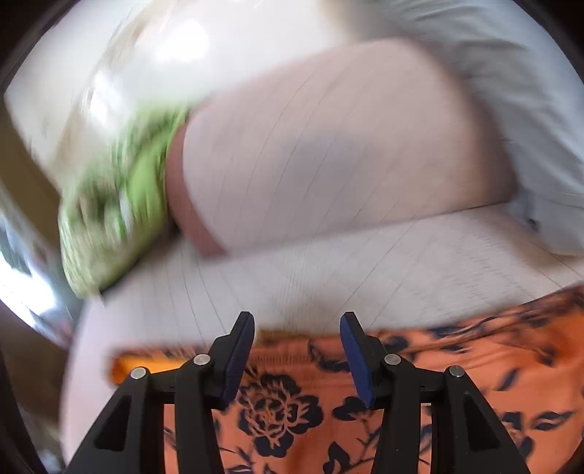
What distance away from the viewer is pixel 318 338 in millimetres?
178

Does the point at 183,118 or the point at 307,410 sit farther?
the point at 183,118

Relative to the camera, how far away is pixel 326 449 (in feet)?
0.375

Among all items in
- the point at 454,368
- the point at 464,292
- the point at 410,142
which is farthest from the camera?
the point at 410,142

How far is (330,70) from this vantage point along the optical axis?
189 mm

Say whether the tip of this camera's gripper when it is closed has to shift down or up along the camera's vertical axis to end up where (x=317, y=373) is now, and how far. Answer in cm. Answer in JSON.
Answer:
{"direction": "down", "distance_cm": 5.3}

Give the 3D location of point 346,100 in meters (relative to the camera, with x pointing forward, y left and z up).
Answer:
(0.191, -0.053, 0.163)

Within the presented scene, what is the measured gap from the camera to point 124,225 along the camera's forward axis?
0.245 metres

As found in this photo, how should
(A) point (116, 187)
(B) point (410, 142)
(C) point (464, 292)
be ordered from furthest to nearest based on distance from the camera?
1. (A) point (116, 187)
2. (B) point (410, 142)
3. (C) point (464, 292)

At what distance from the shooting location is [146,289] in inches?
13.68

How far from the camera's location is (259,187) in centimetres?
25.7

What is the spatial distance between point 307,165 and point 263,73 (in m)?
0.169

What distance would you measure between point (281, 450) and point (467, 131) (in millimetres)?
342

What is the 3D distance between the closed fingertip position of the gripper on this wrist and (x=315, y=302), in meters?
0.099

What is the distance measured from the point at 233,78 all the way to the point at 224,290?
1.515 ft

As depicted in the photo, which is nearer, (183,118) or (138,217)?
(138,217)

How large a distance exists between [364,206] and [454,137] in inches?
5.40

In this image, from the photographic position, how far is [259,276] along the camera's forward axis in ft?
0.927

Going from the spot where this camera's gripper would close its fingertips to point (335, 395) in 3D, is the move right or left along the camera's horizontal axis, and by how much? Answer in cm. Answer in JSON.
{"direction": "right", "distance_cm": 2.9}

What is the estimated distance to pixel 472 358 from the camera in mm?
112

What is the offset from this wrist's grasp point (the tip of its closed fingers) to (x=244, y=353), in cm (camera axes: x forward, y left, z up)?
(-3.5, 2.4, -0.8)

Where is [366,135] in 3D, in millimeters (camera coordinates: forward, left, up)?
(200, -74, 125)

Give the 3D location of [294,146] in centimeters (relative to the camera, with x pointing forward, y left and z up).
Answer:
(22.4, 0.1, 11.9)

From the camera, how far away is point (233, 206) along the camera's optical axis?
0.279 meters

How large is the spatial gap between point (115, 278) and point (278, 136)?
440 mm

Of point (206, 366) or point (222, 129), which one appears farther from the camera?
point (222, 129)

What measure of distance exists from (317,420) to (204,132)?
0.340 m
